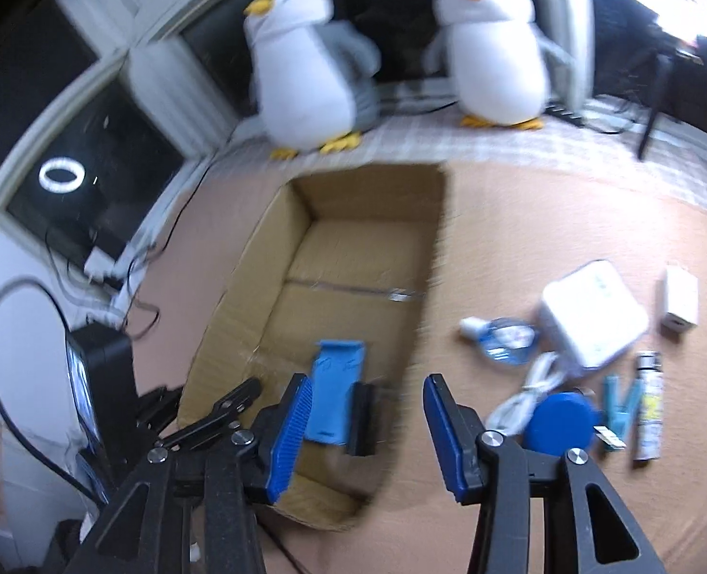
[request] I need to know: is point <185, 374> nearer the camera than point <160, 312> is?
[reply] yes
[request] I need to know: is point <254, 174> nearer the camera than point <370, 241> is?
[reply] no
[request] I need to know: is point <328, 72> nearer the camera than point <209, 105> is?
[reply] yes
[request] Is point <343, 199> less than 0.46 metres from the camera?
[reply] yes
